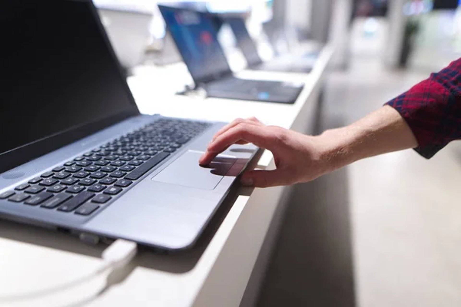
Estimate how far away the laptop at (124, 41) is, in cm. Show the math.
Edges: (125, 11), (125, 68)
Physical span ~ 23.5 cm
Span in pixels = 68 - 11 = 57 px
Focal length ~ 310 px
Distance from the camera = focal length * physical span / span in pixels = 310 * 23.5 / 57 = 127.8 cm
